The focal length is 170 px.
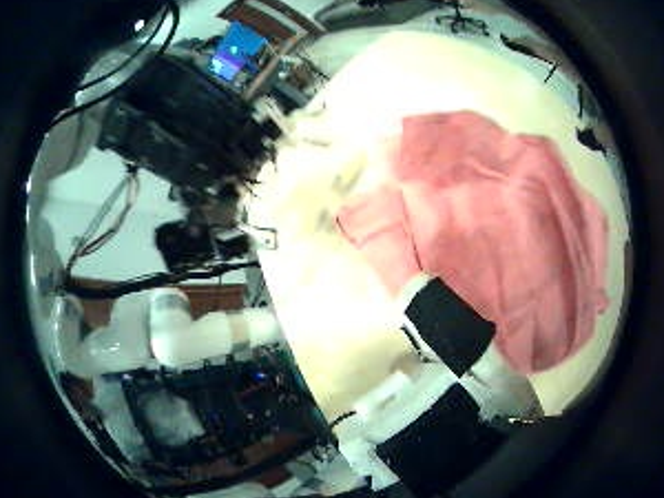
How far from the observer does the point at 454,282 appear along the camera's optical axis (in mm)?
134

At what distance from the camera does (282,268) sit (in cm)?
37.3

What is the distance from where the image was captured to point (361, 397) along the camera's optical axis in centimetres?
22.2

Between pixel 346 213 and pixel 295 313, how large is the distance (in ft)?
0.78

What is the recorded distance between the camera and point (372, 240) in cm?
20.0

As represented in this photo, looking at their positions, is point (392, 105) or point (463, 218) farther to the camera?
point (392, 105)

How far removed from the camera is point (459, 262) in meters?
0.13

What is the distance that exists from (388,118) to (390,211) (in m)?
0.19

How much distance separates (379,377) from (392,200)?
25.4cm

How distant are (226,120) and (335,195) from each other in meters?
0.22

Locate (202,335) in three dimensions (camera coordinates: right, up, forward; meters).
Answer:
(-0.244, -0.166, 0.241)

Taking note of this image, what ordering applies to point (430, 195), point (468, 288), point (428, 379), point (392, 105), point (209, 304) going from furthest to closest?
point (209, 304)
point (392, 105)
point (428, 379)
point (430, 195)
point (468, 288)

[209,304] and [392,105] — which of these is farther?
[209,304]

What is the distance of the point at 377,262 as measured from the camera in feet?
0.65

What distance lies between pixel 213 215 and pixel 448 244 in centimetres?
23.7

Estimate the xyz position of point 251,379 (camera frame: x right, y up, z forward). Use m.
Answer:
(-0.362, -0.599, 0.588)

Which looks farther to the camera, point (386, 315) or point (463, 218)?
point (386, 315)

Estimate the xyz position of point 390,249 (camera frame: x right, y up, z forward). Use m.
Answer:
(0.068, 0.000, 0.187)

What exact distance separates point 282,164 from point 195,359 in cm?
50.8

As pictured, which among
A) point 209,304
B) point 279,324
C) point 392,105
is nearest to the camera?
point 392,105

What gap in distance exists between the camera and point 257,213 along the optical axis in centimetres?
47.6

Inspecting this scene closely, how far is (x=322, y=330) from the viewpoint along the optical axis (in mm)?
287

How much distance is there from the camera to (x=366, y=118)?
10.36 inches
